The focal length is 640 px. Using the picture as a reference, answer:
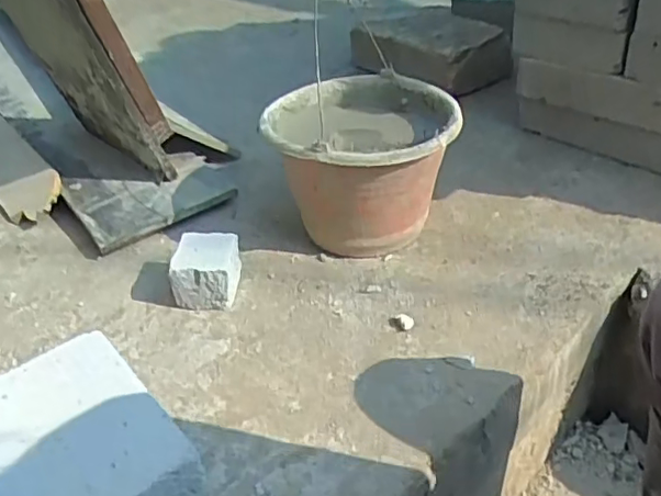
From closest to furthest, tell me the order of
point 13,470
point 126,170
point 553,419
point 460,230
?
point 13,470, point 553,419, point 460,230, point 126,170

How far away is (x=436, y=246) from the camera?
0.958m

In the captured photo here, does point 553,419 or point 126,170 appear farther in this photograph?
point 126,170

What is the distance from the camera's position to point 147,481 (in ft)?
1.994

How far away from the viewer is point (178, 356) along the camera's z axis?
0.842 m

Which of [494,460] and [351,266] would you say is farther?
[351,266]

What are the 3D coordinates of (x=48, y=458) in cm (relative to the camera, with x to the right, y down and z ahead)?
(-27.9, 20.8, 63.3)

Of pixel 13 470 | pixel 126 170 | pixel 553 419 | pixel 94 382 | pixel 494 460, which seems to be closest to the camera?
pixel 13 470

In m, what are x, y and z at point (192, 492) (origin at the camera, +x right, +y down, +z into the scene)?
(-0.141, 0.251, 0.655)

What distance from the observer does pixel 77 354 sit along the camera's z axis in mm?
738

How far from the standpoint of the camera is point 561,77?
117.2 centimetres

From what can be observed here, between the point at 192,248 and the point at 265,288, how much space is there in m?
0.120

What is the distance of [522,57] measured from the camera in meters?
1.198

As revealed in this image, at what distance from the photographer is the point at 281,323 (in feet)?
2.869

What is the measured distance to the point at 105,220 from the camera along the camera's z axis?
41.72 inches

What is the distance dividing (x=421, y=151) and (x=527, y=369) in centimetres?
30.4

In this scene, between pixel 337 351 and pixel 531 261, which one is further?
pixel 531 261

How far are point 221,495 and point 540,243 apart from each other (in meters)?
0.578

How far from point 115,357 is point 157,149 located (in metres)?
0.478

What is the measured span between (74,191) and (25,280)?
197 millimetres

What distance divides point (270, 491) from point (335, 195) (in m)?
0.394

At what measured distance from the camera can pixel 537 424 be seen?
853 millimetres

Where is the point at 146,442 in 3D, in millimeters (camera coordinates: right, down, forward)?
(-185, 196, 643)
